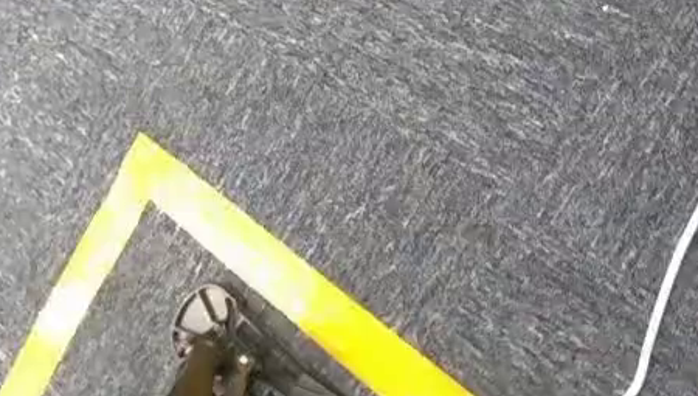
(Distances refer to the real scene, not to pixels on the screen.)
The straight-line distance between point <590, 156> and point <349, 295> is 0.31 metres.
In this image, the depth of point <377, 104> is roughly 0.78 metres.
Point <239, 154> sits 0.83 metres from the camera.
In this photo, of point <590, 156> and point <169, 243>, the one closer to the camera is point <590, 156>.
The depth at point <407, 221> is 0.76 metres.
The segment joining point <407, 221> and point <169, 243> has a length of 0.33 metres.
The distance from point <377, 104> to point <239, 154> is 0.19 metres.
